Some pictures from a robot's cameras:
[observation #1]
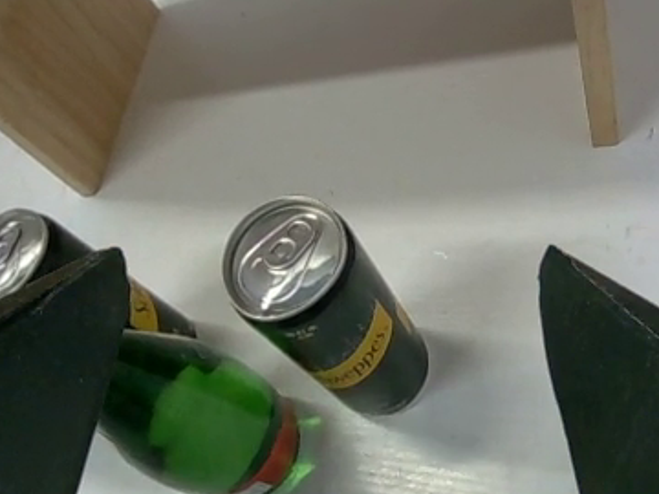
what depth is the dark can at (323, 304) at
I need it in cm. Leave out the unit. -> 27.9
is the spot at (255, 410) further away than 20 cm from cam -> Yes.
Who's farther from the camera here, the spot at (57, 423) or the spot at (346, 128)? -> spot at (346, 128)
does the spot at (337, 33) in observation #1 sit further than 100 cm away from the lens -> No.
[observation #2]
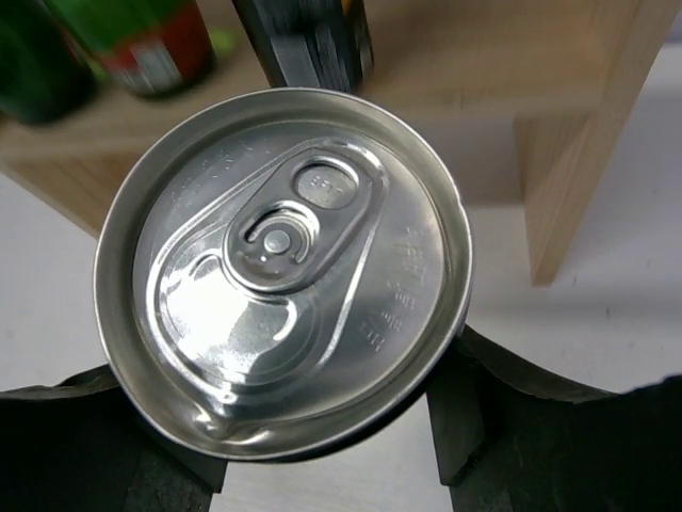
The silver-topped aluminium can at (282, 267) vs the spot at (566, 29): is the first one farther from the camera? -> No.
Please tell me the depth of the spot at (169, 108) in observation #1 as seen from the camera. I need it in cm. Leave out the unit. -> 58.1
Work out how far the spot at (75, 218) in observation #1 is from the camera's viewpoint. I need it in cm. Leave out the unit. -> 56.1
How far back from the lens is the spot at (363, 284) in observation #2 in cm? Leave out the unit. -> 9.1
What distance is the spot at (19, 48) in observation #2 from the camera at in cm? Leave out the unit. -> 22.9
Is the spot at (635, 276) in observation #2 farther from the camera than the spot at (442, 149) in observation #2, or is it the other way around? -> spot at (442, 149) in observation #2
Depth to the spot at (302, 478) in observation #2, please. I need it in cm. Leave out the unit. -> 7.0
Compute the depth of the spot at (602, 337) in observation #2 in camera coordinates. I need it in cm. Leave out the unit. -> 33.3
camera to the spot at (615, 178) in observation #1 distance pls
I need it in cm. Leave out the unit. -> 40.7
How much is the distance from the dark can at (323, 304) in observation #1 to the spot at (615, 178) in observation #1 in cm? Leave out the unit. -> 22.0
